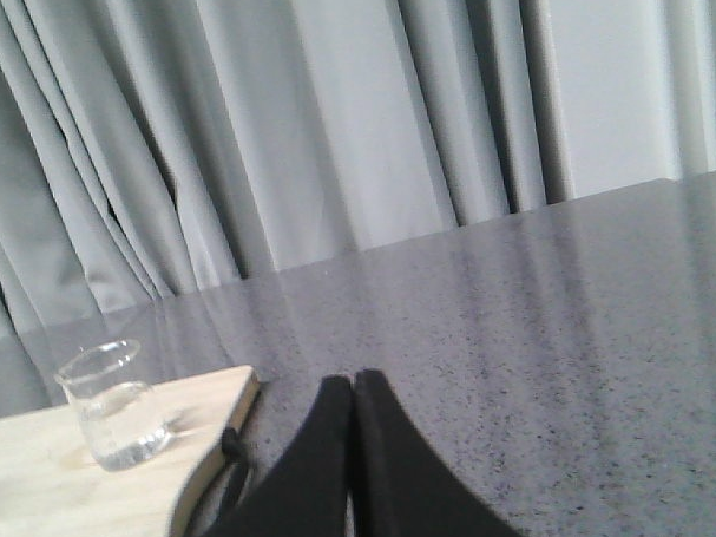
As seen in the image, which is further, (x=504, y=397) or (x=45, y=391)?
(x=45, y=391)

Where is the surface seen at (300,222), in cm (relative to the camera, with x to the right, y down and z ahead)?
(-7.5, -6.0, 74.6)

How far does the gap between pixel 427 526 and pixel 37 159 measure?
0.841 m

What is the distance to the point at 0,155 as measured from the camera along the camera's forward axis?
0.734 meters

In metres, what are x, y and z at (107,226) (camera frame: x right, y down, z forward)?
(-0.320, -0.055, 0.743)

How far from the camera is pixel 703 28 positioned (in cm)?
64.1

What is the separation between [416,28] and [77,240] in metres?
0.510

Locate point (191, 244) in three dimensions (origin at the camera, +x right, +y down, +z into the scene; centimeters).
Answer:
(-22.0, -3.1, 76.5)

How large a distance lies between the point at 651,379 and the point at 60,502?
326 mm

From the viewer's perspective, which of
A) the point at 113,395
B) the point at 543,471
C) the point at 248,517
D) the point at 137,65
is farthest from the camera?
the point at 137,65

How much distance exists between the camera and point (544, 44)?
67.6cm

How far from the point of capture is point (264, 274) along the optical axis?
761mm

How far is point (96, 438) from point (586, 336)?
0.304m

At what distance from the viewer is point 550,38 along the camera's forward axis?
2.192ft

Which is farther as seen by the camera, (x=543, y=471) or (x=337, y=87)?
(x=337, y=87)

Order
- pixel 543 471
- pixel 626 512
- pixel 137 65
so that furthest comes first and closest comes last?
pixel 137 65
pixel 543 471
pixel 626 512

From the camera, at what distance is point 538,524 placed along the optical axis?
0.239 m

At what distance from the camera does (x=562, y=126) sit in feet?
2.290

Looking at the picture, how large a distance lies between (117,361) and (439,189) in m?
0.481

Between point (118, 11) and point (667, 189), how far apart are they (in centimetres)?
66.3

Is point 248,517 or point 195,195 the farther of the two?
point 195,195

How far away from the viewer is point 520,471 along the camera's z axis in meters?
0.271

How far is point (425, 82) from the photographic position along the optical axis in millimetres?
698
